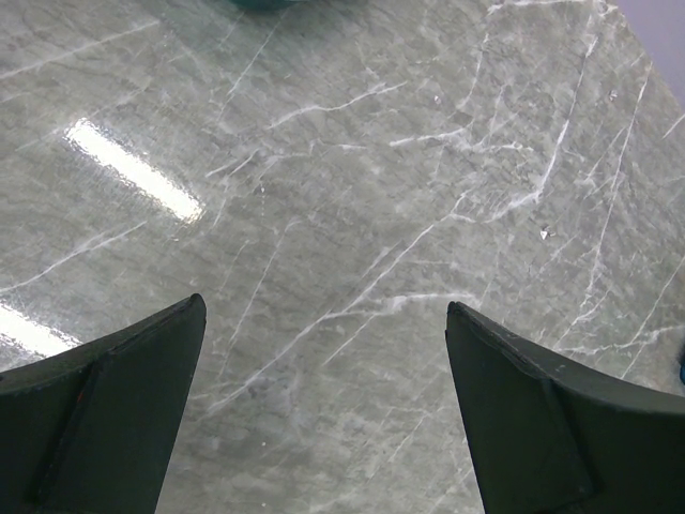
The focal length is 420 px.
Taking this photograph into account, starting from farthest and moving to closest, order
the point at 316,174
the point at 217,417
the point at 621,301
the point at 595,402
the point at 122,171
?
the point at 621,301, the point at 316,174, the point at 217,417, the point at 122,171, the point at 595,402

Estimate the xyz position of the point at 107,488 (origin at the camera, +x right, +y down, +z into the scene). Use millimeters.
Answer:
(-50, 49, 89)

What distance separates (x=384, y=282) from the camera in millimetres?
343

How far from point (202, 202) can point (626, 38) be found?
1.708 ft

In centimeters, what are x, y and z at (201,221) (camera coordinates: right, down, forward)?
(-9.3, -2.6, 28.1)

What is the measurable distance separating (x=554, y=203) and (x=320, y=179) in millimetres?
263

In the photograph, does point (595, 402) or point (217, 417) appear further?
point (217, 417)

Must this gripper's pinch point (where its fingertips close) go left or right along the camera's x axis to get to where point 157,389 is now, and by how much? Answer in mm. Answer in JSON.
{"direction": "left", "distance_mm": 43}

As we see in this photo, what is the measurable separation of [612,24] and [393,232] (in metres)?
0.384

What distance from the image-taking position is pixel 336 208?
32.4 centimetres

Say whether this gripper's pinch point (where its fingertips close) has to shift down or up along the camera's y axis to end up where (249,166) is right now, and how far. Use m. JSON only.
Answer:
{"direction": "up", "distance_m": 0.083}

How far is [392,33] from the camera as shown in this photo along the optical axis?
1.131ft

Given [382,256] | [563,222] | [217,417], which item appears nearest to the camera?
[217,417]

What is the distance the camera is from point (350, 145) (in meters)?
0.328

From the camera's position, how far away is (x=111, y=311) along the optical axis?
10.15 inches

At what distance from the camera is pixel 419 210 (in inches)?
14.05

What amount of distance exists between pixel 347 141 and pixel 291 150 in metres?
0.047

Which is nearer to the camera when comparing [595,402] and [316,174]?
[595,402]

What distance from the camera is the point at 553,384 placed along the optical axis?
7.7 centimetres

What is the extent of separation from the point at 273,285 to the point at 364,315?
7.9 cm

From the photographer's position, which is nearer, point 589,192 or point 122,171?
point 122,171

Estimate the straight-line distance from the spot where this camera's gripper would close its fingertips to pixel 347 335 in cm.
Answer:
18.4

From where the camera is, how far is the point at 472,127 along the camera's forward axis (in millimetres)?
383

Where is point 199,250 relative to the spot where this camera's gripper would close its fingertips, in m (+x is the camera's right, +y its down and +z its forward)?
(-0.089, -0.024, 0.131)

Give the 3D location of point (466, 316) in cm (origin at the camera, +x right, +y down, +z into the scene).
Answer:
(3.8, 1.7, 12.8)

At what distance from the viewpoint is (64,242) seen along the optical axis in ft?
0.810

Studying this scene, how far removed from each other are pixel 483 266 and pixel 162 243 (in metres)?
0.275
